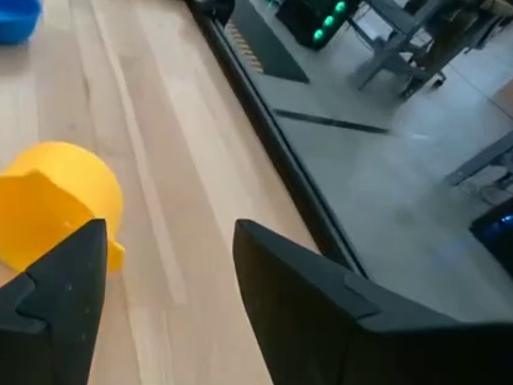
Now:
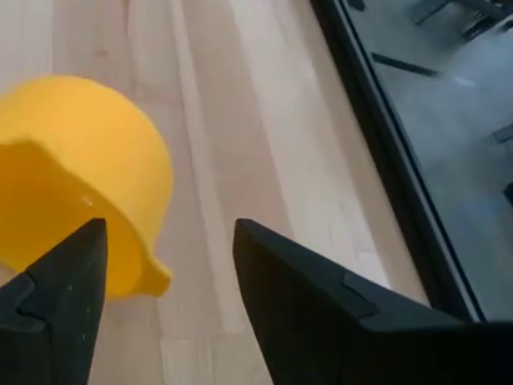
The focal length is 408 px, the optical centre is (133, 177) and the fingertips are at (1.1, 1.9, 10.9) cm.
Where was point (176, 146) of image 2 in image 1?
[129, 183]
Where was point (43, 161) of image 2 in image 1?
[45, 185]
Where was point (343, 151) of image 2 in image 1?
[263, 185]
